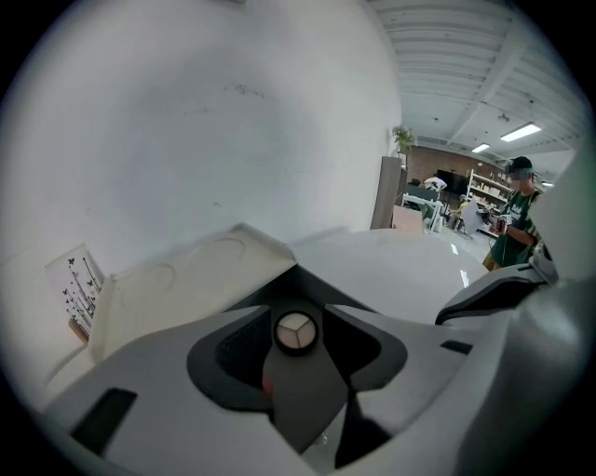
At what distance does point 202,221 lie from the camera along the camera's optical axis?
0.195m

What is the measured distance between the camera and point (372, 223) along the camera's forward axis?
1.007 metres

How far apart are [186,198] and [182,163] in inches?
1.97

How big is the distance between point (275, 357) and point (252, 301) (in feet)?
0.229

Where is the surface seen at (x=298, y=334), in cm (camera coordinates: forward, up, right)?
(13.5, -10.3, 0.1)

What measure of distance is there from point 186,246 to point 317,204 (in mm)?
334

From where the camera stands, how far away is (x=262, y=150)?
22.6 cm

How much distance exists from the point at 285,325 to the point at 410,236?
1.503ft

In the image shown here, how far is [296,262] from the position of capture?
0.172 meters

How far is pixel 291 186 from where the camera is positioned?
306 mm

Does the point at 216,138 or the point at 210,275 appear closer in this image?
the point at 210,275

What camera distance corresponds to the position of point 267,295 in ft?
0.605

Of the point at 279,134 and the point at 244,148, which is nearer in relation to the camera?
the point at 244,148

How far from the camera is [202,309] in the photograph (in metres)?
0.106

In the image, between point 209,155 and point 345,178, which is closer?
point 209,155

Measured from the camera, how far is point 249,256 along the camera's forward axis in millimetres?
174

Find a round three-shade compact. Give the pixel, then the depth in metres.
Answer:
(295, 334), 0.135 metres

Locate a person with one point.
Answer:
(512,218)

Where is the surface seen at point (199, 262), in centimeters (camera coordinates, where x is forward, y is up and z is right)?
(15.7, -3.0, -12.4)
